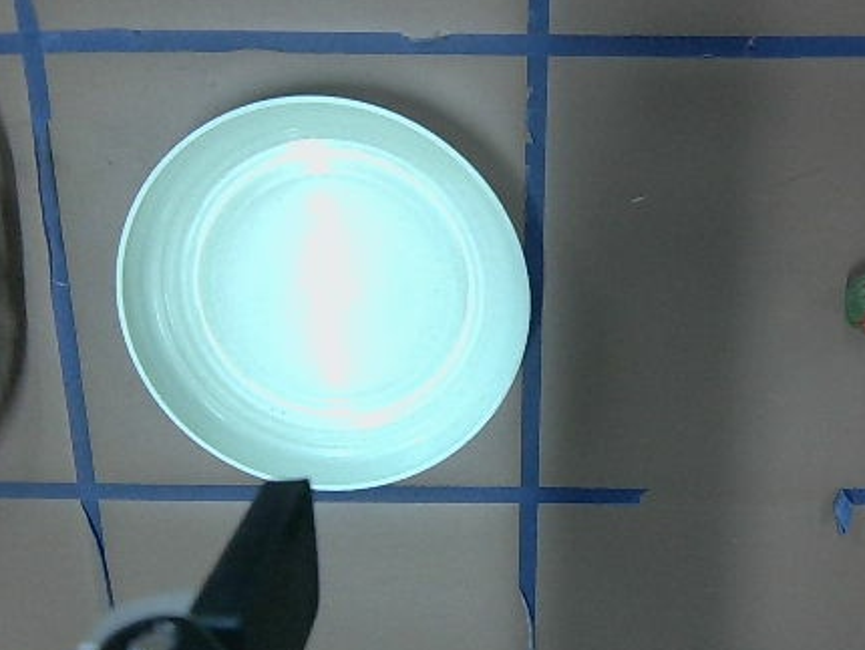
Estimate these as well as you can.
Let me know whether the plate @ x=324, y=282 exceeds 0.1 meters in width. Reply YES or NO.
YES.
